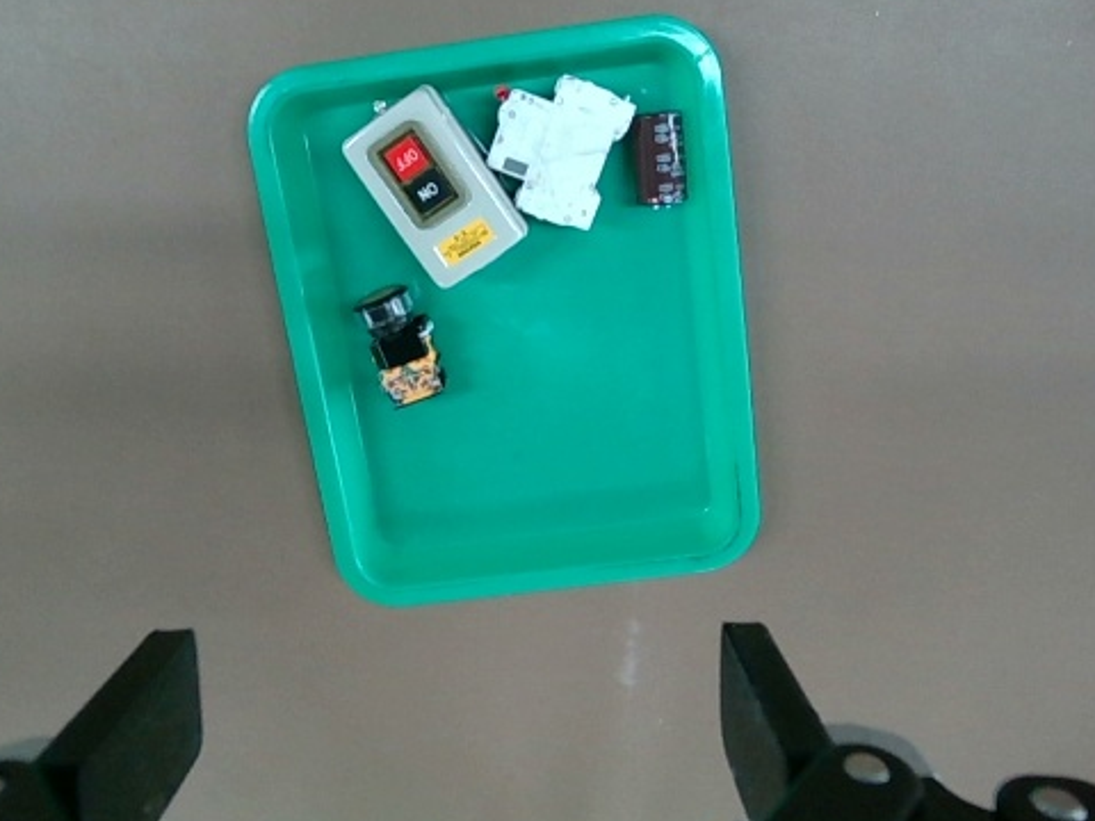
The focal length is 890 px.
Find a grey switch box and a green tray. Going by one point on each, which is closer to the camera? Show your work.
Grey switch box: at (432, 183), depth ≈ 47.8 cm
Green tray: at (539, 484), depth ≈ 56.2 cm
Depths: 47.8 < 56.2
Answer: grey switch box
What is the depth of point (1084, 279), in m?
0.524
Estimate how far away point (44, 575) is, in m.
0.589
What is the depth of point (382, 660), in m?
0.597
